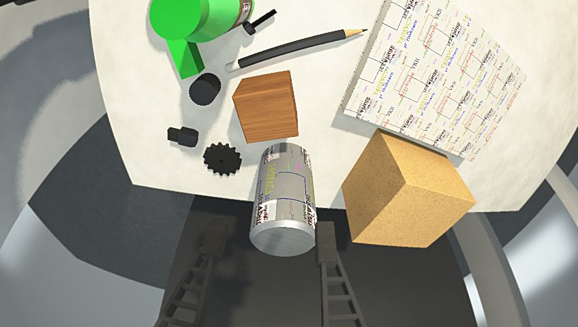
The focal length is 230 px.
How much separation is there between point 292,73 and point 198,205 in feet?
2.064

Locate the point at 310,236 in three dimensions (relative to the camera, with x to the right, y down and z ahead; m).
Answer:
(0.019, 0.066, 0.198)

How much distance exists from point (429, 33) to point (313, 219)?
0.215m

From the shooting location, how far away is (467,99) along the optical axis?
207 millimetres

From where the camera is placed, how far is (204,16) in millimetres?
92

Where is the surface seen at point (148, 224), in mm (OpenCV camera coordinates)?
(-1453, 630, 1985)

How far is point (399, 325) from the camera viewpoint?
18.75 inches

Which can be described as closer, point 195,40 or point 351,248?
point 195,40

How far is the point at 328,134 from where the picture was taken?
272mm

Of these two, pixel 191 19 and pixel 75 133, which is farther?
pixel 75 133

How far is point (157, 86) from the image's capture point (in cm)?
22.7

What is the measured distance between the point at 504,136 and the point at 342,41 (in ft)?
1.068

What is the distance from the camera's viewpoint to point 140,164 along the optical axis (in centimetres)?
30.6

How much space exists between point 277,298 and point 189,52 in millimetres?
577

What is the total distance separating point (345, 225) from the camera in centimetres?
74.1

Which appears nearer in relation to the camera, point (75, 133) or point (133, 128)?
point (133, 128)

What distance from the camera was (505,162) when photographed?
11.72 inches

